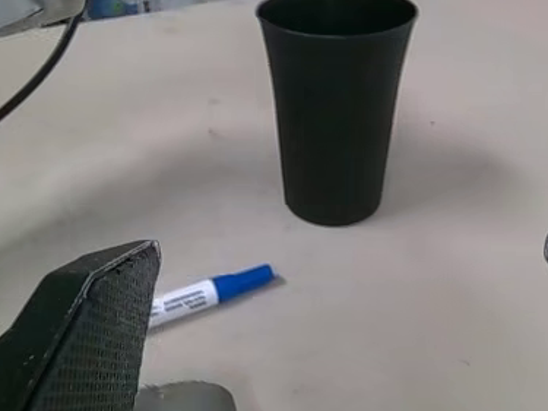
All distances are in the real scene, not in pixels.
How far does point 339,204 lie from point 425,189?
0.065 metres

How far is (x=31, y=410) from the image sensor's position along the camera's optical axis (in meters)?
0.059

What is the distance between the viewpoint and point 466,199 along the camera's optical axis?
0.337m

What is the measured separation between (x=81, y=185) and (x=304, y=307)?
183 mm

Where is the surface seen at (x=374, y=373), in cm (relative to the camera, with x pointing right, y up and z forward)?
(4.3, -7.1, 23.8)

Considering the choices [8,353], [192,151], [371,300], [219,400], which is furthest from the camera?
[192,151]

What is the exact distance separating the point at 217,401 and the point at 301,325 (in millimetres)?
70

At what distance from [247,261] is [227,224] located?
0.036m

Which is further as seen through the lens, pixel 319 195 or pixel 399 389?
pixel 319 195

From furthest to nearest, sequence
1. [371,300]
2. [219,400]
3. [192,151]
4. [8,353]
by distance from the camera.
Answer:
[192,151]
[371,300]
[219,400]
[8,353]

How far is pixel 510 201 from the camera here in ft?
1.091

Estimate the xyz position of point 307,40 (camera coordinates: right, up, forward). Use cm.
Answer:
(1.5, 7.5, 26.3)

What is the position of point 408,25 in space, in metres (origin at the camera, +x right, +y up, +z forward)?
(0.064, 0.085, 0.273)

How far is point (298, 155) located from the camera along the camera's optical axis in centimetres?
31.1

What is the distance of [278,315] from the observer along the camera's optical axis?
27.1cm

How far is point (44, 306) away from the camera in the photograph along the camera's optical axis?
0.072 meters

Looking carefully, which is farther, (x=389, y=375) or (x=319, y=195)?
(x=319, y=195)

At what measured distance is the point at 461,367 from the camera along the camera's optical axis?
0.237 m

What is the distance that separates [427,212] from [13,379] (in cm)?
29.2

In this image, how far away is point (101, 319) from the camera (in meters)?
0.077

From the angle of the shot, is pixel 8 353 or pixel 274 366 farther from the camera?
pixel 274 366

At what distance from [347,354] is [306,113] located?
0.121 meters

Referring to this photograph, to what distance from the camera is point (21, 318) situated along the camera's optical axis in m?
0.071
